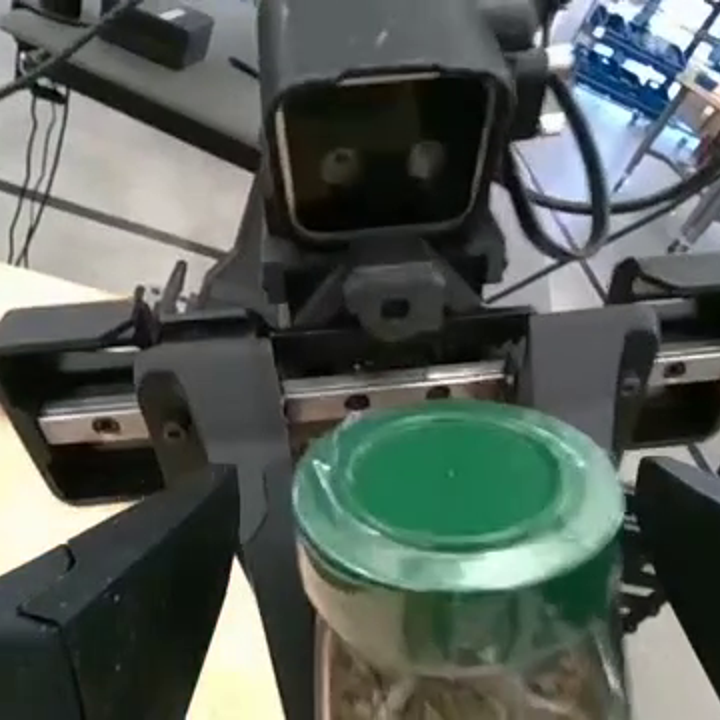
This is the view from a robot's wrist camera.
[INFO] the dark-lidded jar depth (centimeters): 8.2
